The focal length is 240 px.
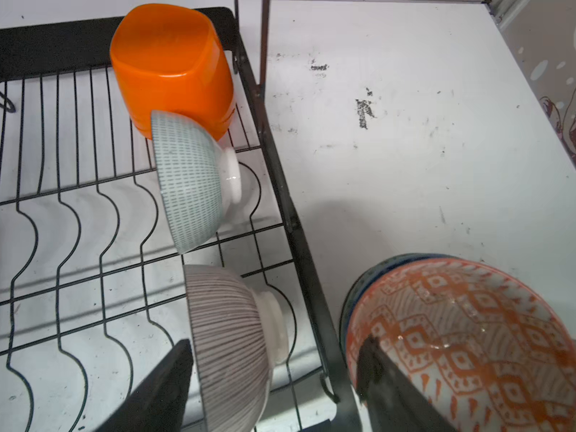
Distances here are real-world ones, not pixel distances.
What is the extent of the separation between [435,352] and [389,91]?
316 millimetres

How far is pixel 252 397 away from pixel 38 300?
21.9 cm

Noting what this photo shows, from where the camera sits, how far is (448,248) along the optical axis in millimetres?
290

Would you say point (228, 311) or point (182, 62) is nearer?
point (228, 311)

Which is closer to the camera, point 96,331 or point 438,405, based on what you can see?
point 438,405

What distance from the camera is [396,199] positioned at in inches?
11.88

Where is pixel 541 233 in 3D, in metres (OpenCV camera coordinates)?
(0.310, 0.020, 0.312)

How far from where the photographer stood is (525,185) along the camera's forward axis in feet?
1.093

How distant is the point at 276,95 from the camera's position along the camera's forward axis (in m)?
0.330

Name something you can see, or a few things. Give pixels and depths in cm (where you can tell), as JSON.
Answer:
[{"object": "blue-rimmed bowl", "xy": [381, 265]}, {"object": "red patterned bowl", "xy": [463, 328], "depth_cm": 18.6}, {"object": "white table", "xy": [418, 168], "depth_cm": 32.1}, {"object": "grey striped bowl", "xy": [228, 347], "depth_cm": 12.9}, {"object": "pale mint bowl", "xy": [186, 179], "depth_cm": 16.1}]

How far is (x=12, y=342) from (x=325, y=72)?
1.460ft

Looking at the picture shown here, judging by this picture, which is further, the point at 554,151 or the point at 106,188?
the point at 554,151

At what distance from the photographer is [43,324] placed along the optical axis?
8.05 inches

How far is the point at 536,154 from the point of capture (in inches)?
13.93

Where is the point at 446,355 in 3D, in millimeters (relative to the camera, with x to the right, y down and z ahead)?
(119, 98, 190)

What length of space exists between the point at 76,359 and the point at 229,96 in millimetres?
269

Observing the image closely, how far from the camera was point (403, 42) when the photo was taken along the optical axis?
39.8 cm

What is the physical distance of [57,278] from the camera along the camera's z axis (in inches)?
8.39
